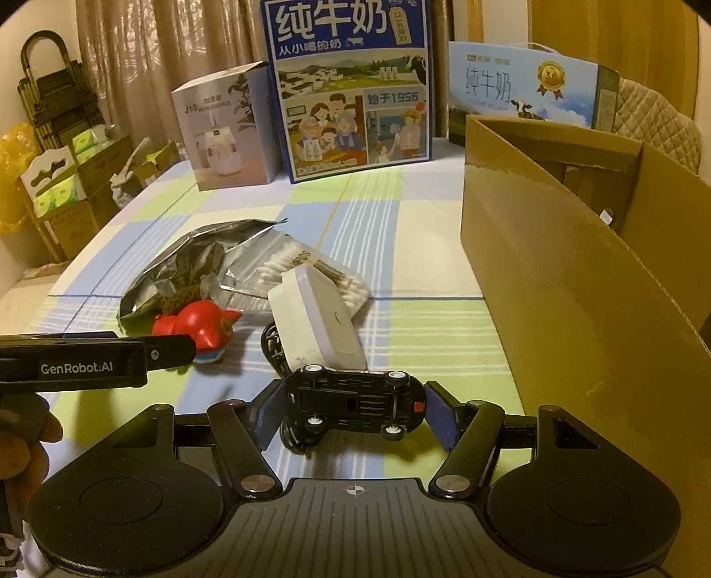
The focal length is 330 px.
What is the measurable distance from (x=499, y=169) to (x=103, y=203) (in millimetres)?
1256

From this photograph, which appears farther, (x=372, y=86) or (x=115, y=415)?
(x=372, y=86)

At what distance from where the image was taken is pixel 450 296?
10.49 inches

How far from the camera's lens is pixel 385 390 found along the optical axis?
13.3cm

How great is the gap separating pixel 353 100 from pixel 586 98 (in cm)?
32.7

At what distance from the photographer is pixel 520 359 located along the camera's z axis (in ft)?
0.61

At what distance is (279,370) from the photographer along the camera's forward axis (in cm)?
21.5

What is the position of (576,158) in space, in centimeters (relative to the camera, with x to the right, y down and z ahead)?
(20.8, -14.0, 23.9)

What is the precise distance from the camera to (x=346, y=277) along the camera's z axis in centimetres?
25.6

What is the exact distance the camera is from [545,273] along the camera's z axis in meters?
0.14

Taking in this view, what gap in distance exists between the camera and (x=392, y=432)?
0.437 ft

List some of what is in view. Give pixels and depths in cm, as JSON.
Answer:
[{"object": "open brown cardboard box", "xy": [578, 285], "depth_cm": 11.4}, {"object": "small black toy car", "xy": [351, 405], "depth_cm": 13.6}]

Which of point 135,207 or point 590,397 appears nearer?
point 590,397

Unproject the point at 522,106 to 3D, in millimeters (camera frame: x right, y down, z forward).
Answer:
(256, -308, 392)

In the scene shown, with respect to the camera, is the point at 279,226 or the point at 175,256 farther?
the point at 279,226

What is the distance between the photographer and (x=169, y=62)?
1.08 m

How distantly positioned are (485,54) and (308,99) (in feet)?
0.98

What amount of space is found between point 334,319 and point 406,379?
67 mm
